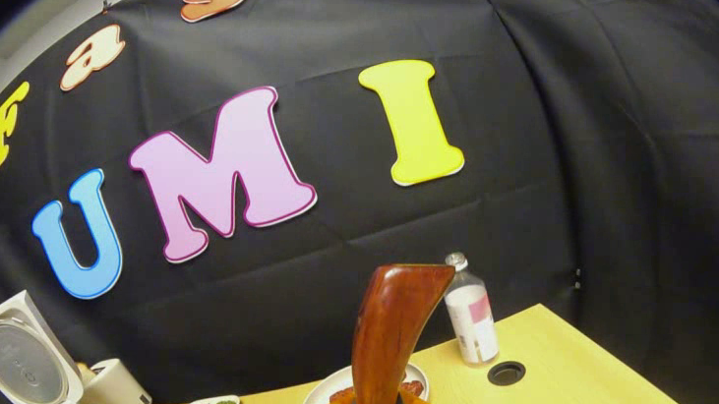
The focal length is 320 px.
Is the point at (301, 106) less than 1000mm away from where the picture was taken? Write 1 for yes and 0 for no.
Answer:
1
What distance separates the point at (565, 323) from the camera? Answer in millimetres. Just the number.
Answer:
380
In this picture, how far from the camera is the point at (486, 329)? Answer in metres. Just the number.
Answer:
0.367
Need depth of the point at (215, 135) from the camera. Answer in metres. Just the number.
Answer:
0.592
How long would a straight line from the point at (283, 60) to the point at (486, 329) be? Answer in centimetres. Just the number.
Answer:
68.1
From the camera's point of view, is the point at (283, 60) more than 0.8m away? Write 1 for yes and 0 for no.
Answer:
0
